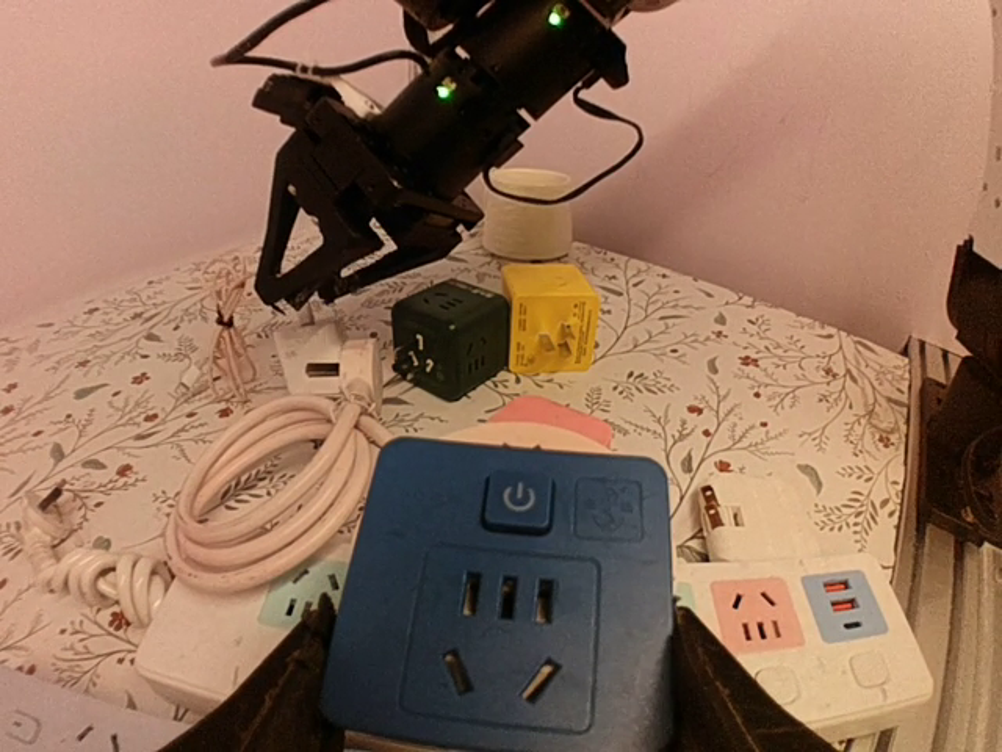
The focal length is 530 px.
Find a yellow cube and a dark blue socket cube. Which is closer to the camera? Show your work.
Yellow cube: pixel (555, 304), depth ≈ 34.4 cm
Dark blue socket cube: pixel (506, 619), depth ≈ 8.4 cm
Compare the depths: 8.4 < 34.4
Answer: dark blue socket cube
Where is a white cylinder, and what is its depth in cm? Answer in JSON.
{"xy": [520, 231], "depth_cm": 54.3}
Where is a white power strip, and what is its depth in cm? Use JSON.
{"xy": [816, 627], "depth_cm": 16.2}
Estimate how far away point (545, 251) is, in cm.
55.5
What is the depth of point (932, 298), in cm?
43.1
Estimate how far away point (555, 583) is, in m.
0.087
